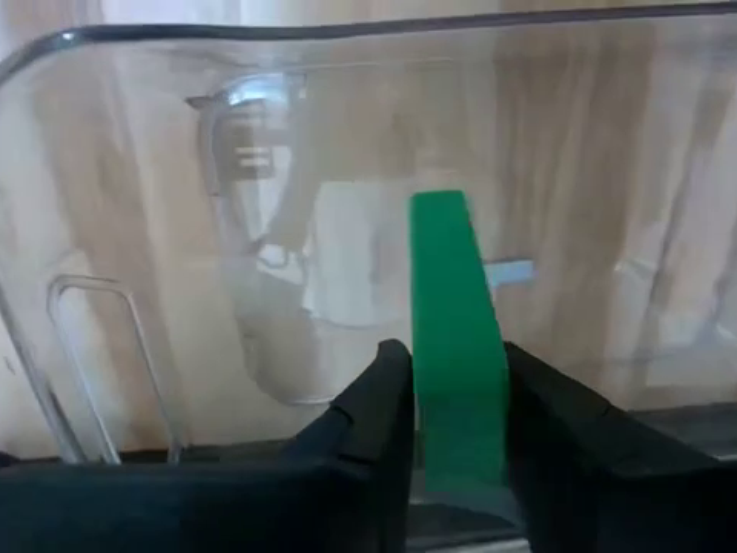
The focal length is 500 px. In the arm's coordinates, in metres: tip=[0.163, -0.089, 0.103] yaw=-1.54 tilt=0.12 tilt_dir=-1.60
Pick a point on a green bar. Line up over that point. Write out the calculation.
Green bar: at (456, 332)
Spot straight below the gripper: (451, 368)
Error right in the picture ≈ -0.002 m
Error up in the picture ≈ 0.014 m
Picture right, in the arm's axes = (cos(yaw), sin(yaw)) = (cos(-1.54), sin(-1.54)) = (0.031, -1.000)
Picture up, in the arm's axes = (-sin(yaw), cos(yaw)) = (1.000, 0.031)
Move = error right * picture right + error up * picture up = -0.002 * (0.031, -1.000) + 0.014 * (1.000, 0.031) = (0.014, 0.002) m
Target = tip + move = (0.163, -0.089) + (0.014, 0.002) = (0.177, -0.087) m
Length of the move = sqrt(0.014^2 + 0.002^2) = 0.014 m
Lined up to begin with (within 0.02 m)? 0.014 < 0.02, so yes
